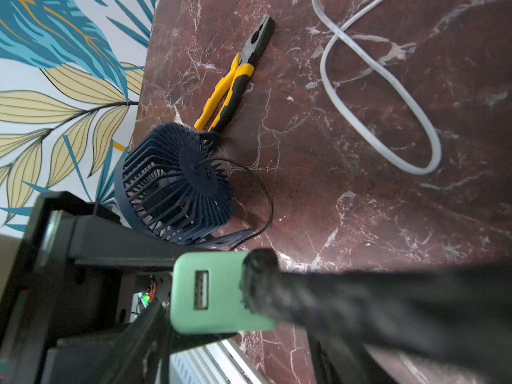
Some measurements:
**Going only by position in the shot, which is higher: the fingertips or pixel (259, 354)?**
In the shot, the fingertips appear higher than pixel (259, 354).

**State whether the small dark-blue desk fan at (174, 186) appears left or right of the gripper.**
Left, judging by the image.

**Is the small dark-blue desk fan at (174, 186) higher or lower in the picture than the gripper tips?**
The small dark-blue desk fan at (174, 186) is higher in the picture.

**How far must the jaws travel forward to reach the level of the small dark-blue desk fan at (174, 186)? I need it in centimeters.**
Something like 13.4cm.

